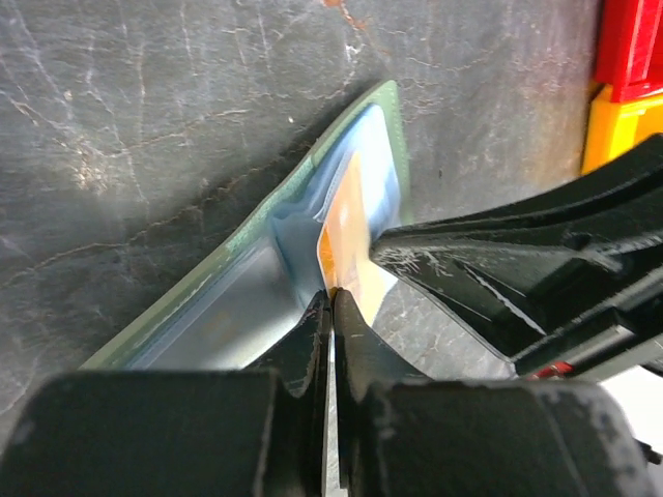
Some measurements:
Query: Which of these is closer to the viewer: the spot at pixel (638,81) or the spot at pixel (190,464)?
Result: the spot at pixel (190,464)
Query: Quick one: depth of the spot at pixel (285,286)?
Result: 6.1 inches
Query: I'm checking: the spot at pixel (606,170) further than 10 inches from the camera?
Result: no
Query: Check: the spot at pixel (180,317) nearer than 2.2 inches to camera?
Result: no
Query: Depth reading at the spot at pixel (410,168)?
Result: 8.2 inches
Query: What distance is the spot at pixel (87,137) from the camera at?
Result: 3.9 inches
